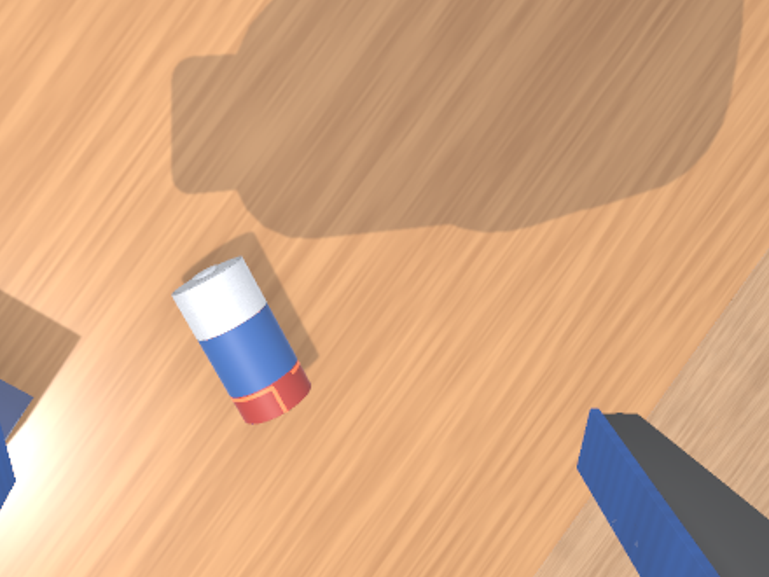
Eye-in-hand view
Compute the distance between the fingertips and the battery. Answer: The gap is 10.3 cm.
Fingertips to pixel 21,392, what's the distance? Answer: That's about 14.5 cm.
